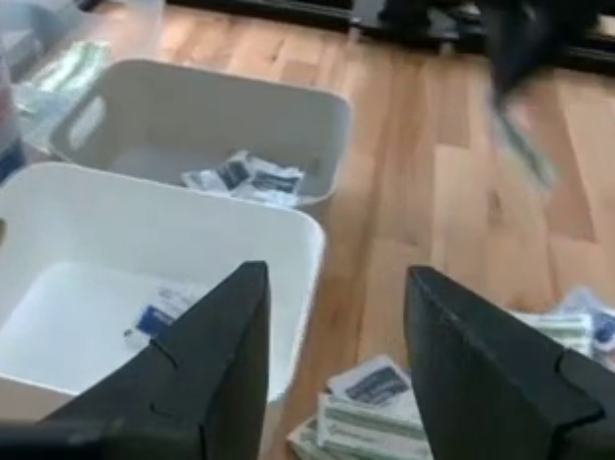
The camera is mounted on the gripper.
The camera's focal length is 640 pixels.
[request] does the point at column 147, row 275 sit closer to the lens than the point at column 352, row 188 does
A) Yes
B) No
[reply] A) Yes
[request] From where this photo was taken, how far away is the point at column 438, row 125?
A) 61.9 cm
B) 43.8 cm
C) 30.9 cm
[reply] A) 61.9 cm
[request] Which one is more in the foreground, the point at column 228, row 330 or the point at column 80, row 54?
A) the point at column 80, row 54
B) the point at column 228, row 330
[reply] B) the point at column 228, row 330
